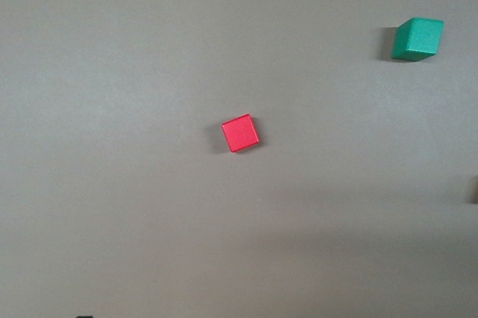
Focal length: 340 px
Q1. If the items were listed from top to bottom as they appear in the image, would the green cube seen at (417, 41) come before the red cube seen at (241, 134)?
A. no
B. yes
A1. B. yes

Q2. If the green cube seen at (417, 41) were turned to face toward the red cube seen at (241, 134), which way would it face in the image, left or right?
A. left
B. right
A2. A. left

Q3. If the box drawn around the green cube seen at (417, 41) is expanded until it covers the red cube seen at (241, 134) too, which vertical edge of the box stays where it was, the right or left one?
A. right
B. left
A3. A. right

